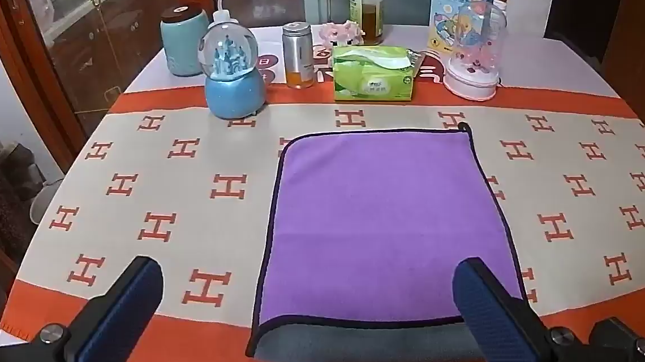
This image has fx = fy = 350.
Q: Which side of the green tissue pack would I tap, left or right as seen in the image, to move it closer to the blue snow globe?
A: right
Q: Picture this frame reflected across its horizontal center line. On which side of the green tissue pack, left or right, does the blue snow globe land?
A: left
